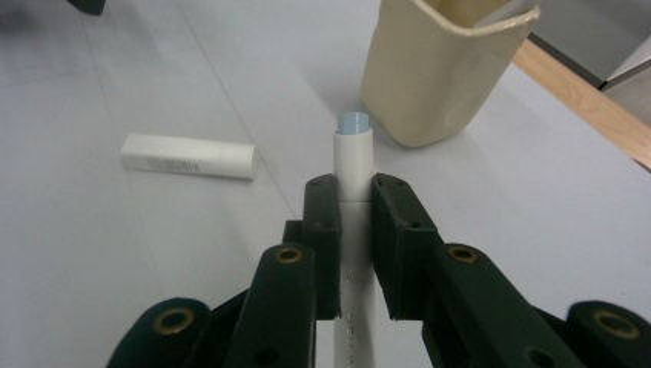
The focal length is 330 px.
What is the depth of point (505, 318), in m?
0.054
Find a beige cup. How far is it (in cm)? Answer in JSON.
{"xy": [439, 59], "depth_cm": 19.8}
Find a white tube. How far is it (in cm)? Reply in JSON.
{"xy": [152, 152], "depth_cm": 22.1}
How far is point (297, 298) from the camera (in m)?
0.059
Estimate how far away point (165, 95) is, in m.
0.281
